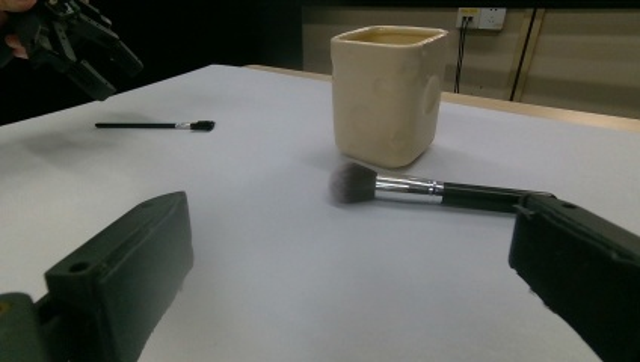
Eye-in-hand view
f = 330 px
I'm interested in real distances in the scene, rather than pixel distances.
The distance separating point (275, 186) and point (292, 125) is roughly 13.0 centimeters.
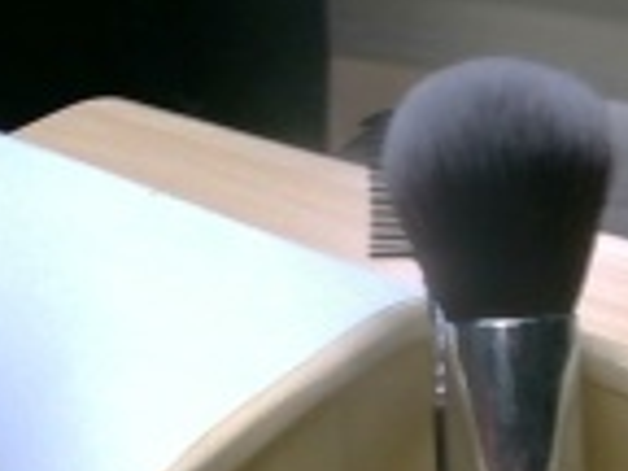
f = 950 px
The distance separating point (294, 2) and point (394, 372) is roughly 120.5 centimeters.
